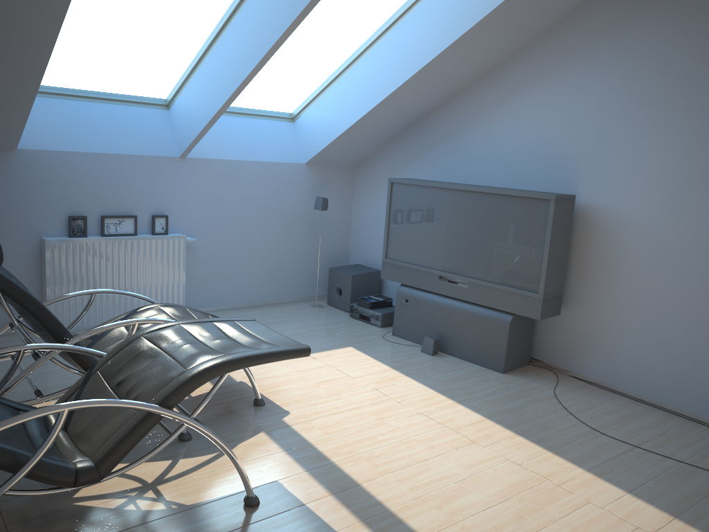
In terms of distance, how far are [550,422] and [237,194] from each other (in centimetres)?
362

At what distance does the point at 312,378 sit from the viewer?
4.51 metres

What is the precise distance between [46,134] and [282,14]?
227 cm

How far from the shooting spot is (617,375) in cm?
463

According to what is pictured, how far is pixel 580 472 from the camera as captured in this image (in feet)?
11.1

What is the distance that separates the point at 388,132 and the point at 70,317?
343cm

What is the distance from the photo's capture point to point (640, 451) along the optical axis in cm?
370

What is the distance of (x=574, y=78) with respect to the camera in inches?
187

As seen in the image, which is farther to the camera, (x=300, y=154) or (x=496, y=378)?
(x=300, y=154)

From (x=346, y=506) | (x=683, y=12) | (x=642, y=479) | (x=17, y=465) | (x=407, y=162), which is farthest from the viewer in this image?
(x=407, y=162)

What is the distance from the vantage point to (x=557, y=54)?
15.9ft

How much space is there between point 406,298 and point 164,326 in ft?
9.30

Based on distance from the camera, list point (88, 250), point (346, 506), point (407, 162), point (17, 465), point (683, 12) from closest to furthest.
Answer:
point (17, 465), point (346, 506), point (683, 12), point (88, 250), point (407, 162)

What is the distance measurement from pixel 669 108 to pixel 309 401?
3.17 meters

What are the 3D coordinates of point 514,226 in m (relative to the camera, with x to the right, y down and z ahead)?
(1.25, -0.30, 4.77)

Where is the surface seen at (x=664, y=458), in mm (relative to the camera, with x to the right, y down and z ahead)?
(1831, 1135, 3628)

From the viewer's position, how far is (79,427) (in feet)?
8.91

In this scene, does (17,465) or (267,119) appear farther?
(267,119)

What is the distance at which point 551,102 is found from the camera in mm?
4932

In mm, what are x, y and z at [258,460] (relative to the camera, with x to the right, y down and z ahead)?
(-512, 1038, 3281)

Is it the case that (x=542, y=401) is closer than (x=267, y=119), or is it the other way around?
(x=542, y=401)

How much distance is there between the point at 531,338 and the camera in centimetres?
511

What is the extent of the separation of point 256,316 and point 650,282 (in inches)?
139
